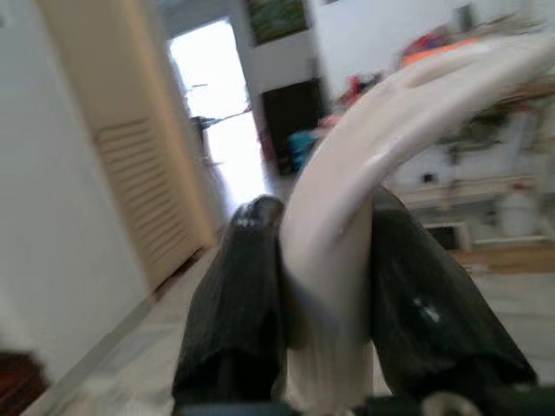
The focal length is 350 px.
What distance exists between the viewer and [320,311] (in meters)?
0.068

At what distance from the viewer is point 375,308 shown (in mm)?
62

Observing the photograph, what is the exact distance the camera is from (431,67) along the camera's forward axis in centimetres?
6.8

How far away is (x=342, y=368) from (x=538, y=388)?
0.036 meters

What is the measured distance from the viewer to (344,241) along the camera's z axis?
6.2cm

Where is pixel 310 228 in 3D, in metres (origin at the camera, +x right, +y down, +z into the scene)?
(0.006, 0.004, 0.062)

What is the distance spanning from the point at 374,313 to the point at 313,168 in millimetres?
29

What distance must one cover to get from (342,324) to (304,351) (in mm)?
12

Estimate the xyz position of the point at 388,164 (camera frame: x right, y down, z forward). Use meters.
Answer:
(0.018, -0.007, 0.058)

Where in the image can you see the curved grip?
(365, 172)

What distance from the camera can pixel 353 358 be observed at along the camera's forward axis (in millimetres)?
76

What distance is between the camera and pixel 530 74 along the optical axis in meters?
0.064

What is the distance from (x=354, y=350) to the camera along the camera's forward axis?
75mm

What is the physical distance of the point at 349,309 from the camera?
6.9cm
